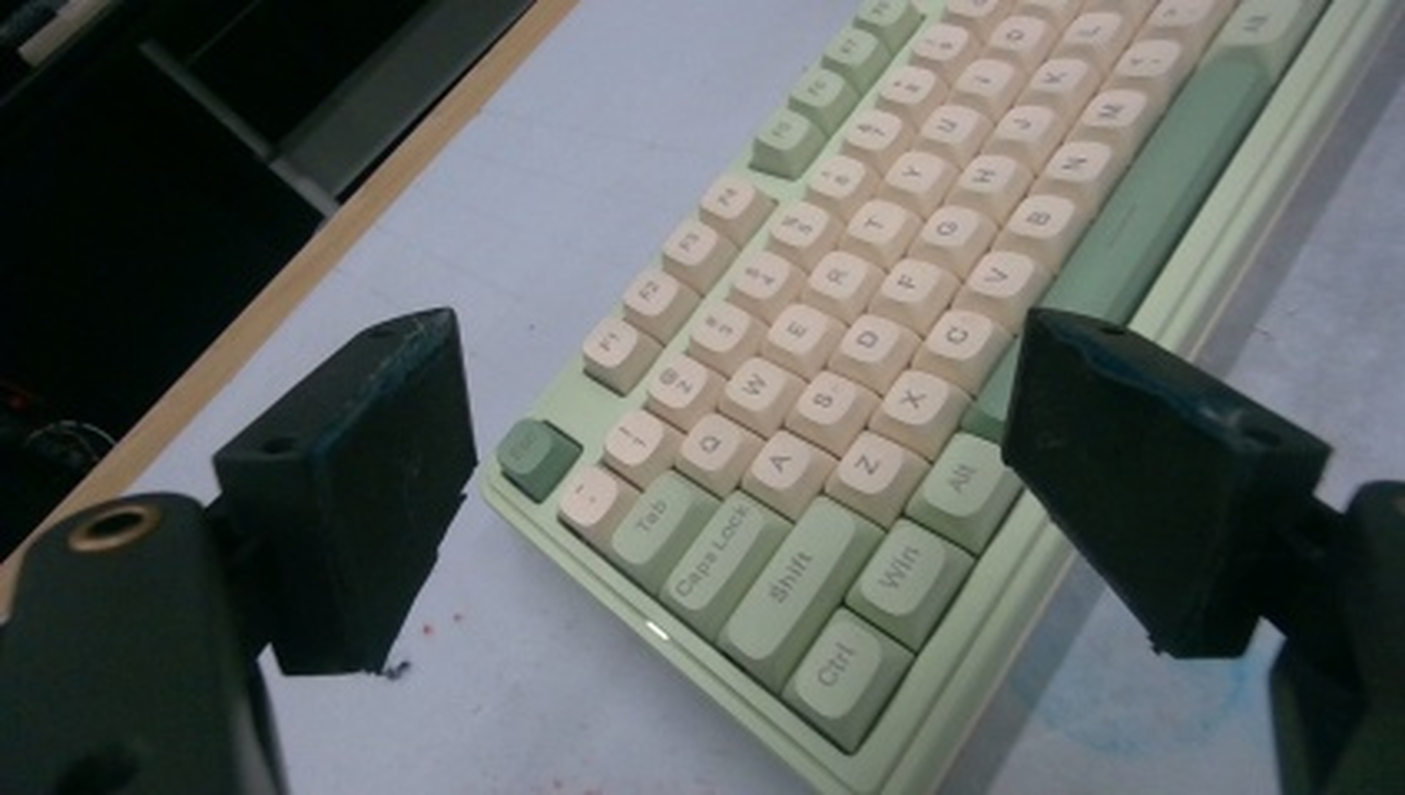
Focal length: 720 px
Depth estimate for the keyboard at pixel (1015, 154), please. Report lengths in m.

0.191 m.

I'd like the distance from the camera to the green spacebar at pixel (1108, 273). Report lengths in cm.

16.1 cm.

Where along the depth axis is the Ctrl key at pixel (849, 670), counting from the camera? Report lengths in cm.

14.0 cm.

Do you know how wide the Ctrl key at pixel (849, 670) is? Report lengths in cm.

1.7 cm.

